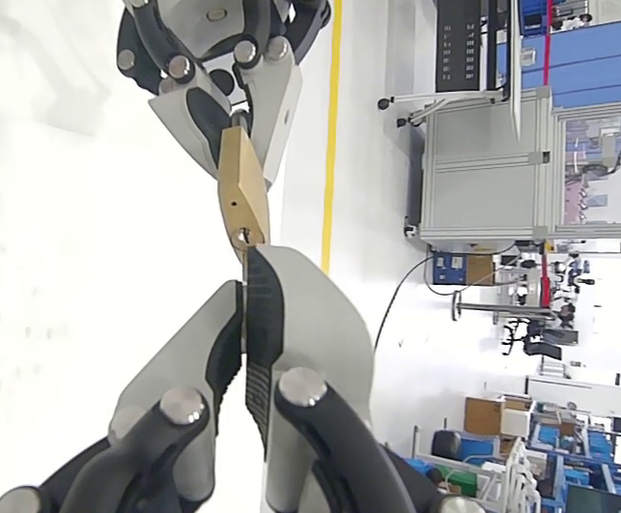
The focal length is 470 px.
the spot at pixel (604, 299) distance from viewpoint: 6.5 metres
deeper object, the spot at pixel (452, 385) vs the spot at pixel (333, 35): the spot at pixel (452, 385)
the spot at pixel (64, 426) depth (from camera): 0.3 metres
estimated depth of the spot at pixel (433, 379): 4.1 metres
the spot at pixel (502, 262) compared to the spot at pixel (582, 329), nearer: the spot at pixel (502, 262)
